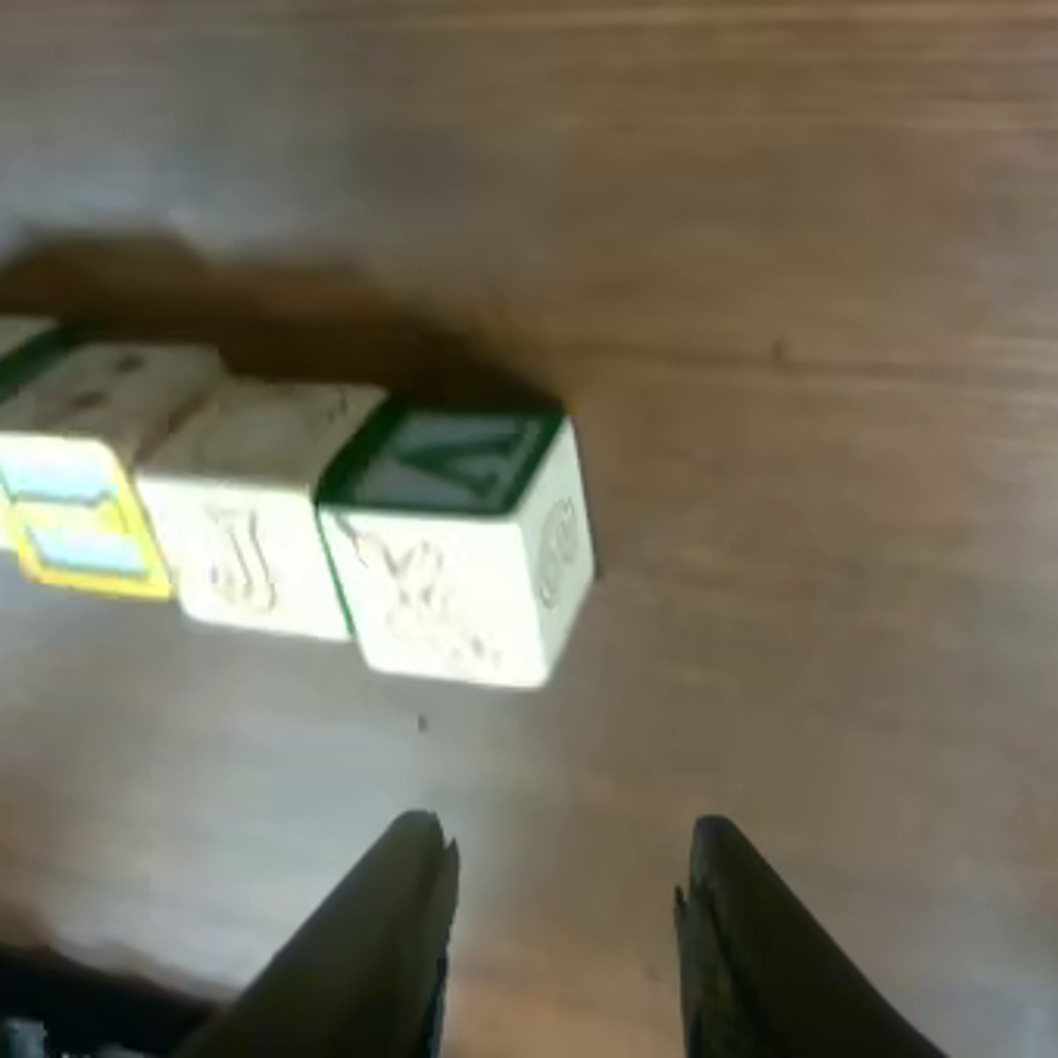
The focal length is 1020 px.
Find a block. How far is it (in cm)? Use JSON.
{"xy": [454, 516], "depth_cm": 13.5}
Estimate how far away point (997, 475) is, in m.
0.140
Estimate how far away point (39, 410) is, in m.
0.156
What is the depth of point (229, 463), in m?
0.148
